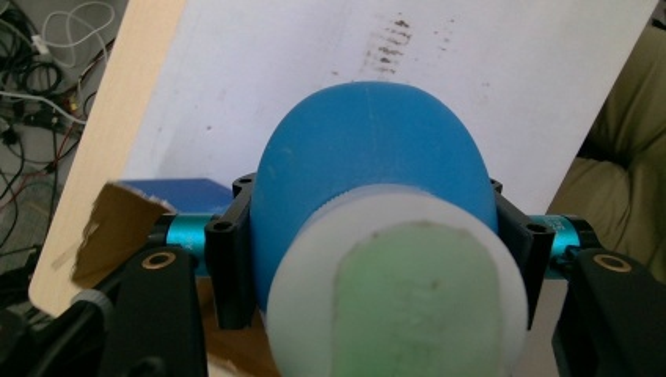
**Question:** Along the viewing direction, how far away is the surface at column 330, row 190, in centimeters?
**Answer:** 8.0 cm

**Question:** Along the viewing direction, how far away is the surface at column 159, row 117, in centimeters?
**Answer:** 44.5 cm

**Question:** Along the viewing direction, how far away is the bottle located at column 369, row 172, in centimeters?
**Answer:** 8.1 cm

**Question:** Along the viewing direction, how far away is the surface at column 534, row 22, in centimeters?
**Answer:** 37.5 cm

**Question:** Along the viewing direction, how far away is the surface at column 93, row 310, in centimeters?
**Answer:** 6.9 cm

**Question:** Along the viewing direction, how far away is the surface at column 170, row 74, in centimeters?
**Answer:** 43.9 cm

